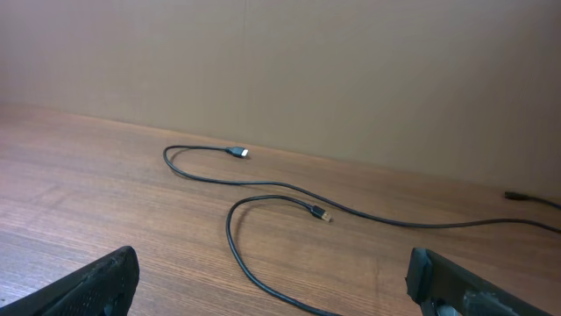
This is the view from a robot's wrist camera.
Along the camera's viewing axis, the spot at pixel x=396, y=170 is 60.8 cm out.
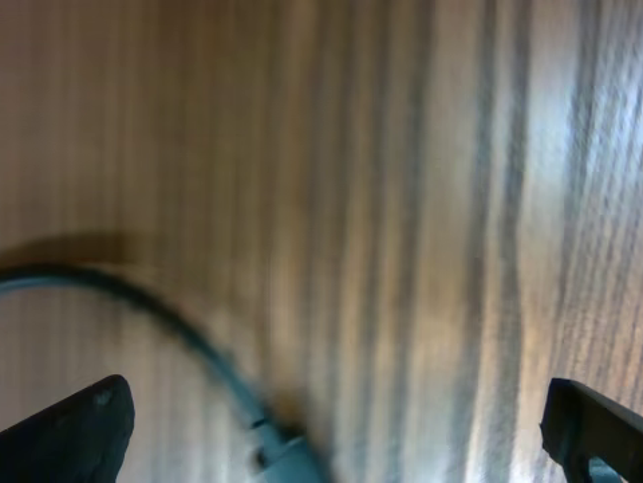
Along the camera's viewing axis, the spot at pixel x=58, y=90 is 10.9 cm out.
